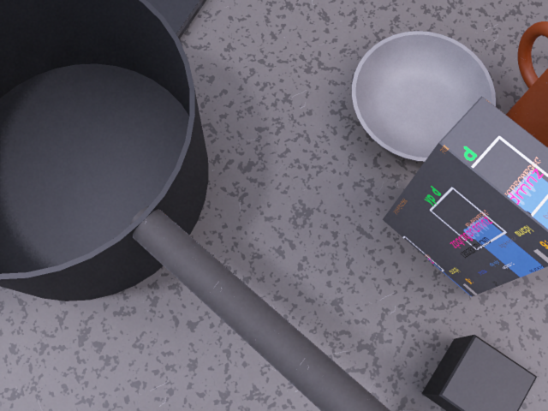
[request] Which is nearer to the camera, would you say: the box @ (479, 202) or the surface at (44, 114)?
[reply] the box @ (479, 202)
[request] please estimate depth for the bowl @ (417, 91)
Roughly is fine.
[reply] 47 centimetres
[request] Give the depth of the surface at (286, 316) relative to the camera. Roughly is fine.
[reply] 42 centimetres
[request] Range to the cube @ (478, 378)? Roughly is fine.
[reply] 37 centimetres
[request] How far is the surface at (313, 350) from me, looking through this camera? Roughly is fine.
[reply] 28 centimetres
